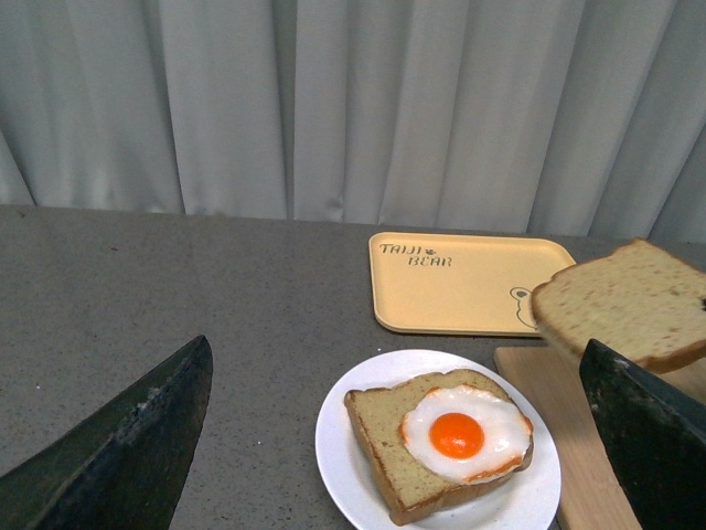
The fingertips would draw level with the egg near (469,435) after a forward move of 5.8 inches.
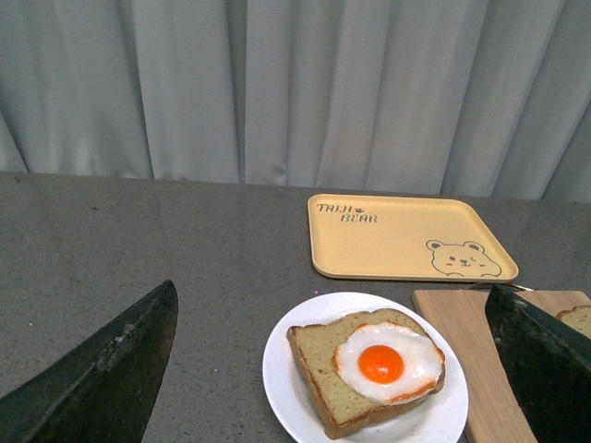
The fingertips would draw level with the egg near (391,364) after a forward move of 5.7 inches.
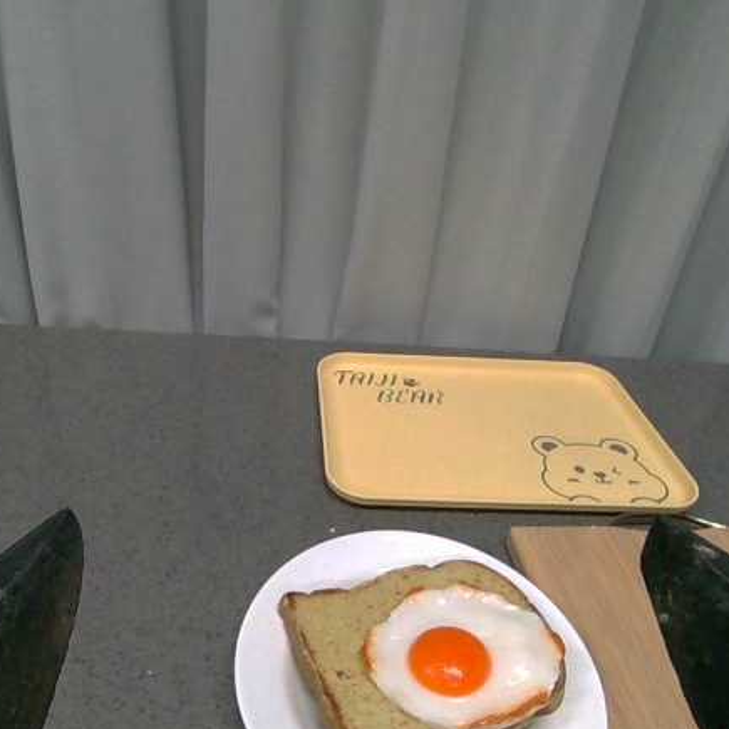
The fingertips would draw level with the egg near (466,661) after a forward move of 5.7 inches.
